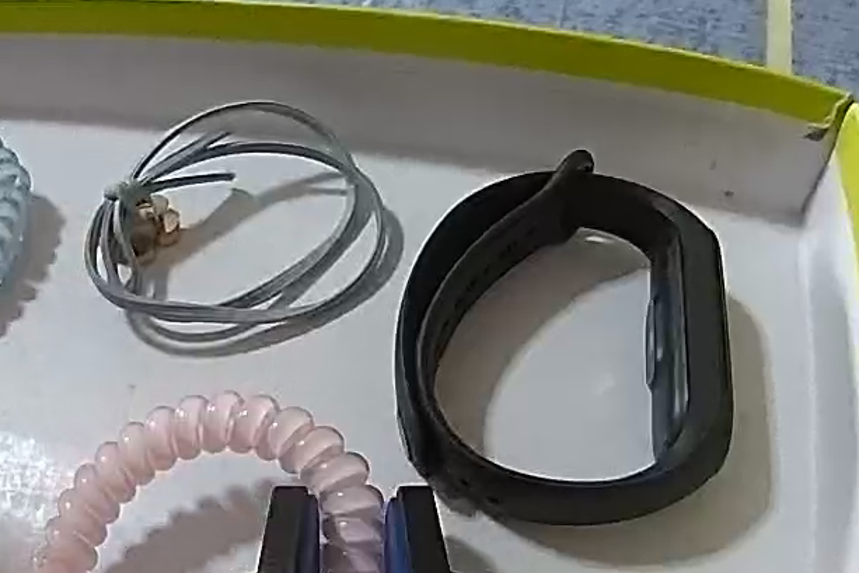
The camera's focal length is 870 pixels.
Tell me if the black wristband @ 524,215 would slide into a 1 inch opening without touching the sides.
no
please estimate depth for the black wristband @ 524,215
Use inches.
Roughly 5.7 inches.
